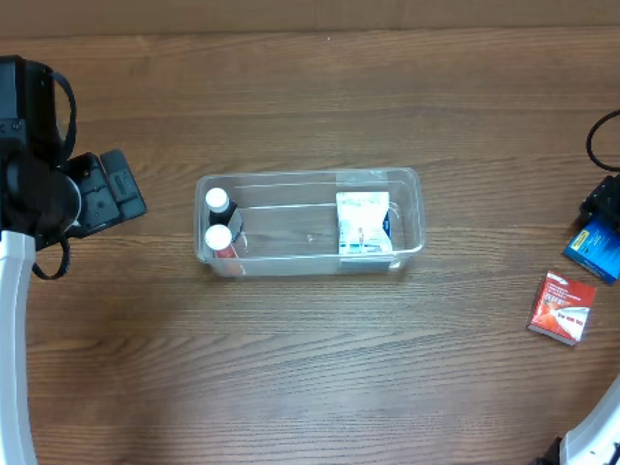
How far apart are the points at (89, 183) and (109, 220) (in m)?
0.038
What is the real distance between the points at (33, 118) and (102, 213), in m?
0.121
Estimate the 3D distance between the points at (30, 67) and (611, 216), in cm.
73.7
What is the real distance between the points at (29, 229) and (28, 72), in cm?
13.1
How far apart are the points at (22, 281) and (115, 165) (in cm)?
21.0
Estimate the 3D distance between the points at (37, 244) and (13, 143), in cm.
18.0
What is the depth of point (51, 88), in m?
0.490
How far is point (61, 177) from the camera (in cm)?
51.6
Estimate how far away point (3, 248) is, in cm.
38.7
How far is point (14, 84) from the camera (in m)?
0.448
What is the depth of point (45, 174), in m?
0.441
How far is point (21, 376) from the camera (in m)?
0.413
